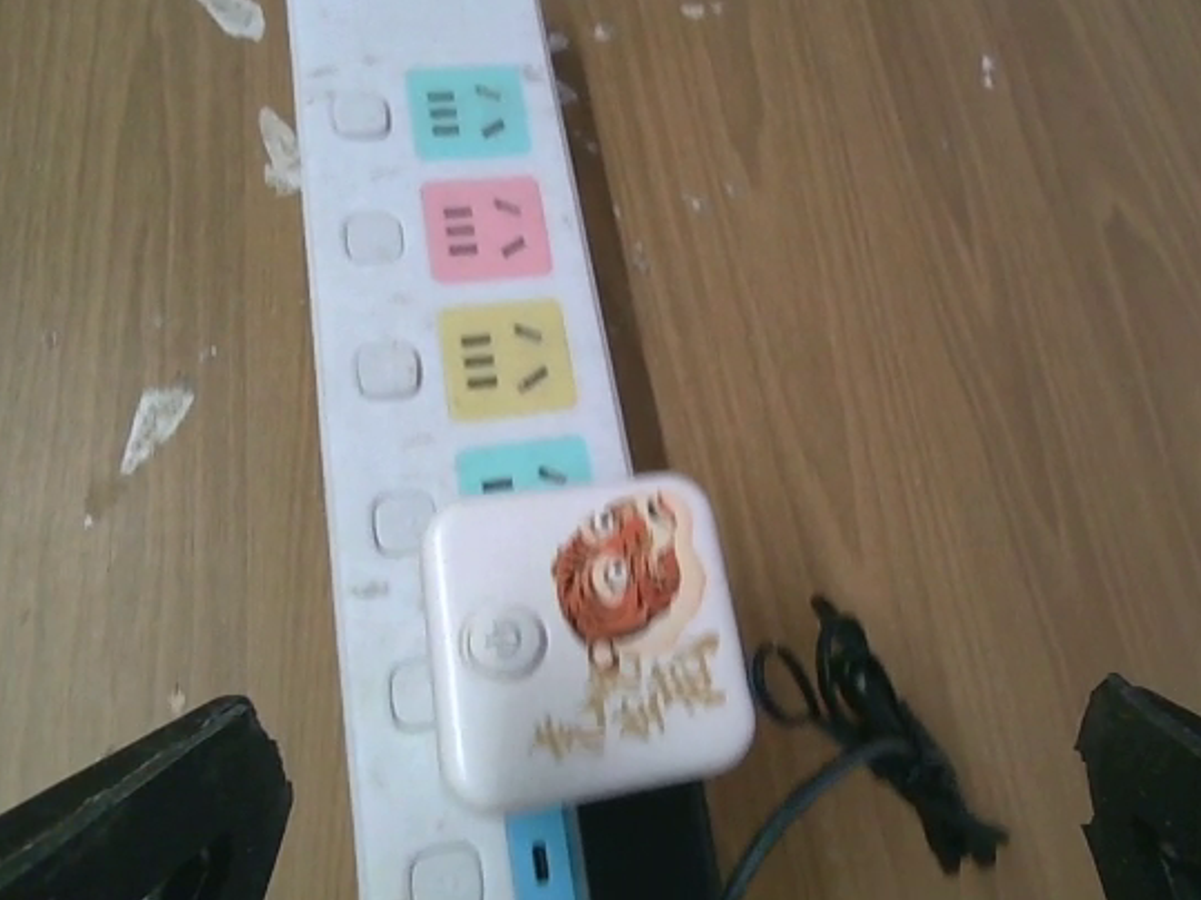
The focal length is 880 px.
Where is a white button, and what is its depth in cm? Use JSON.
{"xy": [444, 876], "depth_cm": 19.0}
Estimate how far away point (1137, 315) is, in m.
0.325
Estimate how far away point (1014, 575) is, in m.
0.277
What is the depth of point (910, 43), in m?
0.354
